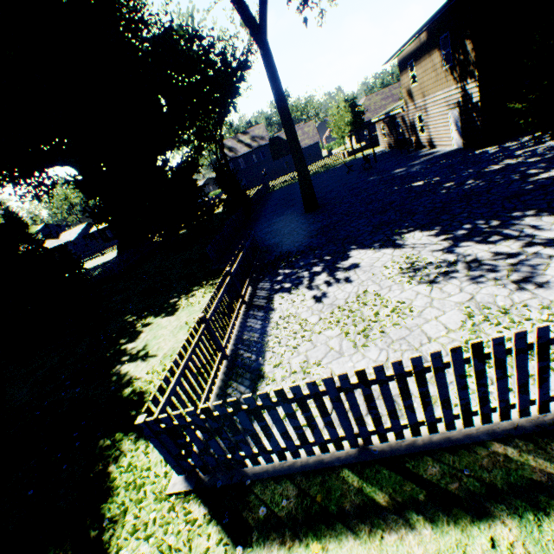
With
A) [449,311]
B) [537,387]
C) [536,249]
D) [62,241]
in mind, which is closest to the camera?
[537,387]

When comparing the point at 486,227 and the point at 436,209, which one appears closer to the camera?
the point at 486,227

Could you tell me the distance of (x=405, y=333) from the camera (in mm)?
5023

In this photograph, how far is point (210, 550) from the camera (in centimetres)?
319

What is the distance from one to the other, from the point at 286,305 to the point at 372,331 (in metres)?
2.77

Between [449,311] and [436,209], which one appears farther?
[436,209]

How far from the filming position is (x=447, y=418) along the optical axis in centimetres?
320

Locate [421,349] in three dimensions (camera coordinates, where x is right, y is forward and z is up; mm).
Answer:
(2394, 4574, -1194)

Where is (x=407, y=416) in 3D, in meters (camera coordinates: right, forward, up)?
(1.52, 3.23, -1.63)

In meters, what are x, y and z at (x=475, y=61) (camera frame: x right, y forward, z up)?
(9.73, 13.56, 10.53)

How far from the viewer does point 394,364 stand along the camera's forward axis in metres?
2.93

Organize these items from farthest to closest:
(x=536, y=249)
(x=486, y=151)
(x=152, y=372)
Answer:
(x=486, y=151)
(x=152, y=372)
(x=536, y=249)

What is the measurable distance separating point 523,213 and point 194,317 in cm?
995

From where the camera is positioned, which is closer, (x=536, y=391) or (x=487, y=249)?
(x=536, y=391)

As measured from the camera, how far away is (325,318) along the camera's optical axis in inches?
249

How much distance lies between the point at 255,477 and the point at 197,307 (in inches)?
275

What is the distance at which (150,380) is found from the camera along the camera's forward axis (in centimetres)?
673

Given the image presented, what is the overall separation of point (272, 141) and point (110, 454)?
6488 centimetres

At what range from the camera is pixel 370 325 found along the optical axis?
18.3ft

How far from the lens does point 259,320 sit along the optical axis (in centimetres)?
745

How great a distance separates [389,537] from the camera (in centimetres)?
272

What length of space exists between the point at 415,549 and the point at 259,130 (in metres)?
66.6

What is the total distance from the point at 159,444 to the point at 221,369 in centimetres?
236
